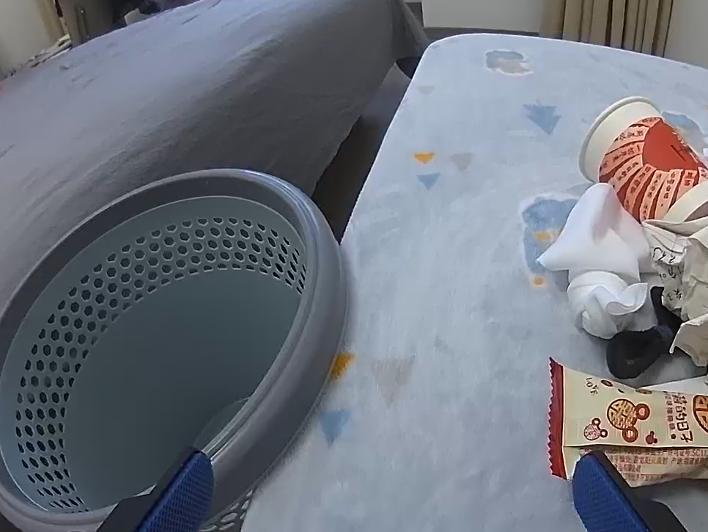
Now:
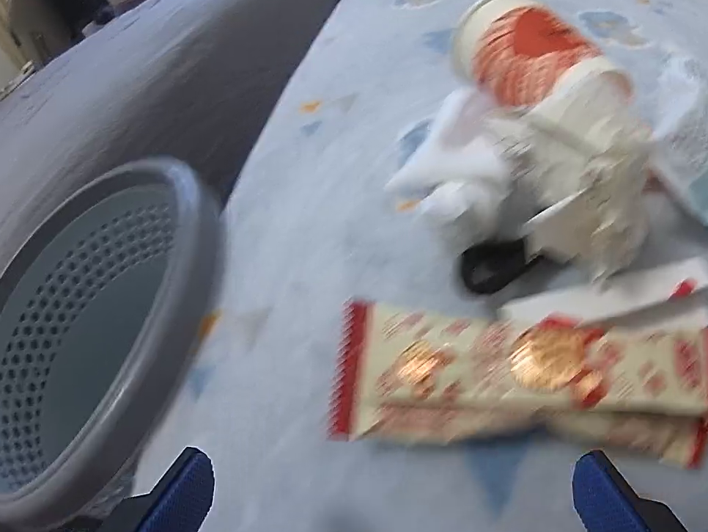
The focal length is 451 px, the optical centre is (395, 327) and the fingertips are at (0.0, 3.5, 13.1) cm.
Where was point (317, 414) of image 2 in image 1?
[471, 471]
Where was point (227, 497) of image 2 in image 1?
out of view
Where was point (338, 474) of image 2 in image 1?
[493, 530]
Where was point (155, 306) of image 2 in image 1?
[294, 330]
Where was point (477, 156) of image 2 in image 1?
[617, 252]
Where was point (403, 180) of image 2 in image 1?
[554, 260]
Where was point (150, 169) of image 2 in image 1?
[254, 181]
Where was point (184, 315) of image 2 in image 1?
[323, 347]
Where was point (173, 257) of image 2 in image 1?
[309, 287]
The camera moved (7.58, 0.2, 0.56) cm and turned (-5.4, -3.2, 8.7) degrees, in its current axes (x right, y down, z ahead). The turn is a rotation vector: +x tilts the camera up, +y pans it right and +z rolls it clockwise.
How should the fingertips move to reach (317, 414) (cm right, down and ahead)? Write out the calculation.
Same point in image 1: (471, 471)
Lens distortion: small
With the camera's turn undone = (471, 471) rotated by (5.4, 3.2, -8.7) degrees = (513, 412)
Parallax in x = 513 − 317 = 196 px
Pixels from centre = 513 − 395 = 118 px
Depth = (focal length × move right − pixels from centre × move ahead) ÷ parallax = (451 × 7.58 − 118 × 0.56) ÷ 196 = (3418.58 − 66.08) ÷ 196 = 3352.5 ÷ 196 = 17.1 cm
Right of the camera = (x − centre x) × depth ÷ focal length = (317 − 395) × 17.1 ÷ 451 = -3.0 cm
Down from the camera = (y − centre y) × depth ÷ focal length = (414 − 327) × 17.1 ÷ 451 = 3.3 cm
Offset = (right, down, depth) − fingertips = (-3.0, 3.3, 17.1) − (0.0, 3.5, 13.1) = (-3.0, -0.2, 4.0) cm
Would closing now pinch that exact spot? no
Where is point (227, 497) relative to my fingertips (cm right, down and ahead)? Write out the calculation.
Same point in image 1: out of view, so can't triangulate
Depth ≈ 15.5 cm
Right of the camera ≈ -6.4 cm
Down from the camera ≈ 6.5 cm
Offset = (right, down, depth) − fingertips = (-6.4, 6.5, 15.5) − (0.0, 3.5, 13.1) = (-6.4, 3.0, 2.4) cm
Would closing now pinch that exact spot? no
